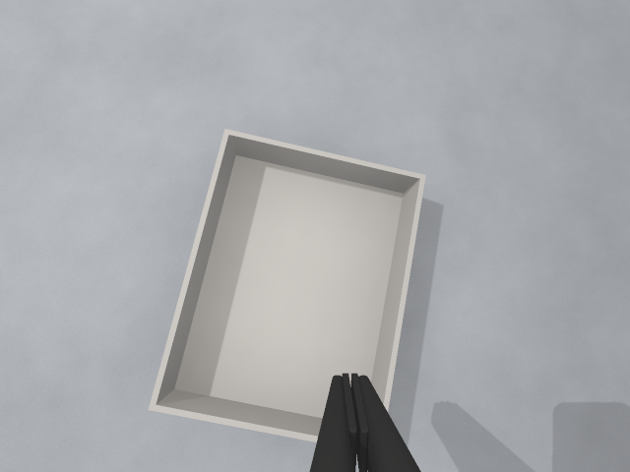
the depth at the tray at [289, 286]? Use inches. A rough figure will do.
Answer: 7 inches
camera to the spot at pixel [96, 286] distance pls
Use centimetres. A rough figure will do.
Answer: 19 centimetres
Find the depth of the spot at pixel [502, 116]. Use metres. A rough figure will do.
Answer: 0.22 metres
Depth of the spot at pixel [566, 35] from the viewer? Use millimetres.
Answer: 234 millimetres
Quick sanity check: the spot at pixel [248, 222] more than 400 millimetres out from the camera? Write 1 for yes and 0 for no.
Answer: 0
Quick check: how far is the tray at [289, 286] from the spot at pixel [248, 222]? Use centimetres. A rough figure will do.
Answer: 4 centimetres
